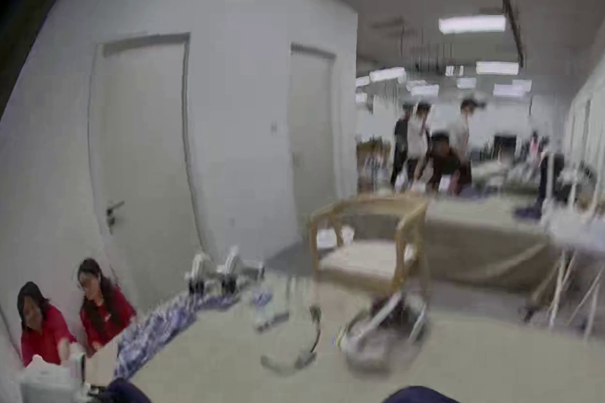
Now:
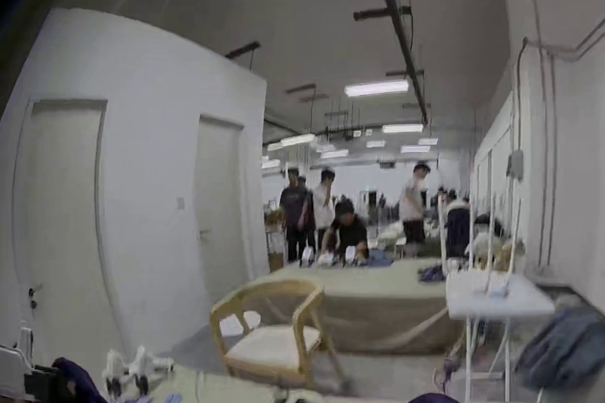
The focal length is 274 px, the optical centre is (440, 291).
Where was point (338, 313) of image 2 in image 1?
[432, 237]
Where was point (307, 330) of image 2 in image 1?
[406, 243]
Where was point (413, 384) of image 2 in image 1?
[498, 315]
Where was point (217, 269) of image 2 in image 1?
[307, 192]
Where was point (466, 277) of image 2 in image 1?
[564, 215]
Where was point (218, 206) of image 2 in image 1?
[309, 133]
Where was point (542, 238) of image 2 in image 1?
out of view
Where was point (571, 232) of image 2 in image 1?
out of view
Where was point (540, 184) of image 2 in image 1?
out of view
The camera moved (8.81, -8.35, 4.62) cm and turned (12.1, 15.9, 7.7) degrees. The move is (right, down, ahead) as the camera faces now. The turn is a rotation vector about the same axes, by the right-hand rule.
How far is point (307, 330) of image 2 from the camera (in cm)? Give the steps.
Match in image 1: (406, 243)
Lens distortion: too large to triangulate
Depth ≈ 139.2 cm
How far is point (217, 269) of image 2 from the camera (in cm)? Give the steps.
Match in image 1: (307, 192)
Lens distortion: too large to triangulate
Depth ≈ 257.6 cm
